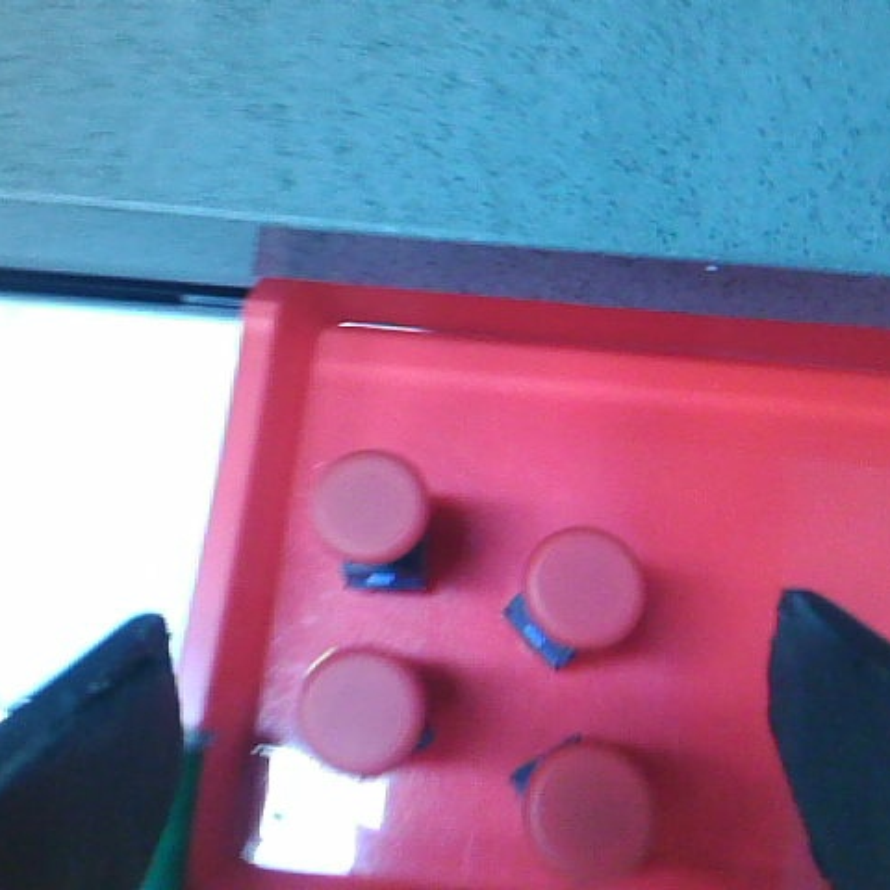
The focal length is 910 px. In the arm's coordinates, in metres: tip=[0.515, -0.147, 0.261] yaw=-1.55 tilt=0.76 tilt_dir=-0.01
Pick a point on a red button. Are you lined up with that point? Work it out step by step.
Red button: pixel (362, 703)
Going straight down, the gripper lands at: (466, 766)
Error right in the image ≈ -0.031 m
Error up in the image ≈ 0.015 m
Image right, in the arm's axes = (cos(yaw), sin(yaw)) = (cos(-1.55), sin(-1.55)) = (0.021, -1.000)
Image up, in the arm's axes = (-sin(yaw), cos(yaw)) = (1.000, 0.021)
Move = error right × image right + error up × image up = -0.031 × (0.021, -1.000) + 0.015 × (1.000, 0.021) = (0.014, 0.031) m
Goal = tip + move = (0.515, -0.147) + (0.014, 0.031) = (0.529, -0.116) m
Distance to move = √(0.014² + 0.031²) = 0.034 m
Lined up (within 0.02 m)? 0.034 ≥ 0.02, so no
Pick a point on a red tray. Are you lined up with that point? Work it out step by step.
Red tray: pixel (868, 468)
Going straight down, the gripper lands at: (466, 766)
Error right in the image ≈ 0.162 m
Error up in the image ≈ 0.110 m
Image right, in the arm's axes = (cos(yaw), sin(yaw)) = (cos(-1.55), sin(-1.55)) = (0.021, -1.000)
Image up, in the arm's axes = (-sin(yaw), cos(yaw)) = (1.000, 0.021)
Move = error right × image right + error up × image up = 0.162 × (0.021, -1.000) + 0.110 × (1.000, 0.021) = (0.113, -0.160) m
Goal = tip + move = (0.515, -0.147) + (0.113, -0.160) = (0.628, -0.307) m
Distance to move = √(0.113² + (-0.160)²) = 0.196 m
Lined up (within 0.02 m)? 0.196 ≥ 0.02, so no
